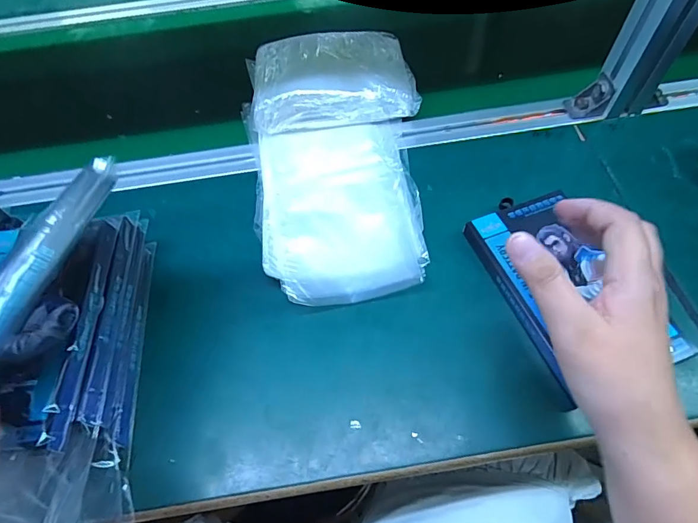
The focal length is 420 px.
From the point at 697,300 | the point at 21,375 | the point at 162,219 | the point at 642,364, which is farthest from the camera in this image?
the point at 162,219

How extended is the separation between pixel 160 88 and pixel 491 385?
591 millimetres

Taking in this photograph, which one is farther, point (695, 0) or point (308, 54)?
point (308, 54)

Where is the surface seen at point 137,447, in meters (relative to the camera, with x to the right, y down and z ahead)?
(-0.150, 0.132, 0.299)

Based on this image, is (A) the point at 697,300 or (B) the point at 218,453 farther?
(A) the point at 697,300

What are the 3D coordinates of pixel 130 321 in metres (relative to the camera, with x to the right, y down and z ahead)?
(-0.173, 0.047, 0.332)

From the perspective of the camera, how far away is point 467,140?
444 mm

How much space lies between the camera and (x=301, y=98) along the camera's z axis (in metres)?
0.425

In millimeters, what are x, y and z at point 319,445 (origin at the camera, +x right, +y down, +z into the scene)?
(-21, 130, 298)

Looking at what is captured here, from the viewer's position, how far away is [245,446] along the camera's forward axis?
0.303m

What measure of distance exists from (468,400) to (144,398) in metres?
0.240

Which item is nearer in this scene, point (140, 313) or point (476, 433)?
point (476, 433)

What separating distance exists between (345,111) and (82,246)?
0.272m

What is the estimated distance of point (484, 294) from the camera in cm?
34.6

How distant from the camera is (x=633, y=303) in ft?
0.696

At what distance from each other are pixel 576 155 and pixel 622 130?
63 mm

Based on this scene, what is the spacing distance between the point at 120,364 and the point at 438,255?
265 millimetres

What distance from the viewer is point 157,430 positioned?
30.6 cm

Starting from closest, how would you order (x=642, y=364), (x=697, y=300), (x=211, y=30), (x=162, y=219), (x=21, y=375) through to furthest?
1. (x=642, y=364)
2. (x=21, y=375)
3. (x=697, y=300)
4. (x=162, y=219)
5. (x=211, y=30)

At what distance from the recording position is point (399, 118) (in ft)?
1.502

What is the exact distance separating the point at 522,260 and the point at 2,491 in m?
0.335

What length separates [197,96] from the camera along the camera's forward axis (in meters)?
0.629

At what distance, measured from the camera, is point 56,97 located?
587 mm
